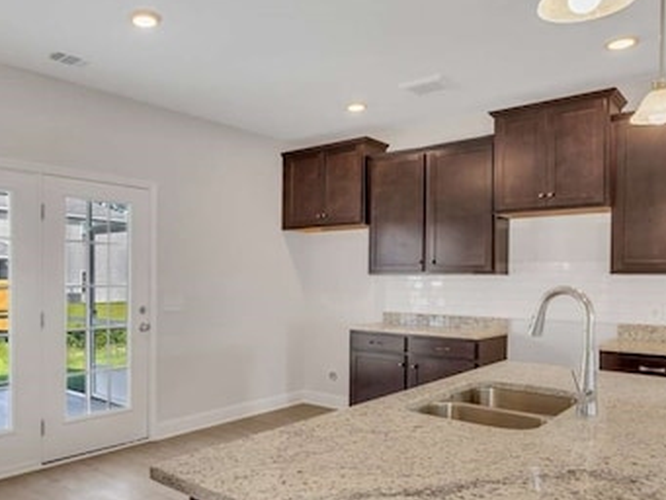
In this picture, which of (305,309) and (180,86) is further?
(305,309)

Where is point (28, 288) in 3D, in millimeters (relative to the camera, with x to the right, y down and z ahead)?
(-2055, 254, 3436)

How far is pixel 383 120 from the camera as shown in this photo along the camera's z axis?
16.9 feet

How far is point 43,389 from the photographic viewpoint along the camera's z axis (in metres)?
3.51

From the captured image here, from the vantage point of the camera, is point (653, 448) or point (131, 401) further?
point (131, 401)

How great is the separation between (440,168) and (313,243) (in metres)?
1.68

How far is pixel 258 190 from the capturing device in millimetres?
5420

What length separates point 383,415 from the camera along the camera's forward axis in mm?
1776

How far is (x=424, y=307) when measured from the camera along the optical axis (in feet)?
17.0

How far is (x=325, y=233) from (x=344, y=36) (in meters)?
2.79

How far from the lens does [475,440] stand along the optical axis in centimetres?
153

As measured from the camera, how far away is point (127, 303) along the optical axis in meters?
4.13

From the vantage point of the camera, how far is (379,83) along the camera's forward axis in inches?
163

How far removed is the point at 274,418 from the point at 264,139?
2718 mm

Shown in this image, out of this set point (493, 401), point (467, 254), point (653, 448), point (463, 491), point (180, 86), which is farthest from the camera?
point (467, 254)

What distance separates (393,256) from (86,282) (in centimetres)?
262

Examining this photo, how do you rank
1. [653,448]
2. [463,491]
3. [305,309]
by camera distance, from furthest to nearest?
[305,309]
[653,448]
[463,491]

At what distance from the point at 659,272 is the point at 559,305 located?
0.78 meters

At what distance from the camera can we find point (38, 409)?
347cm

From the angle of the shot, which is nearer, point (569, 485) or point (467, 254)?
point (569, 485)

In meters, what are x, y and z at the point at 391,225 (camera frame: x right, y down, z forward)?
(0.48, -0.21, 5.06)

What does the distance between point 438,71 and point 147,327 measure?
2.85 m

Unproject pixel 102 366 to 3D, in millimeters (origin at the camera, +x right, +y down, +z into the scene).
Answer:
(-1756, 885, 3941)
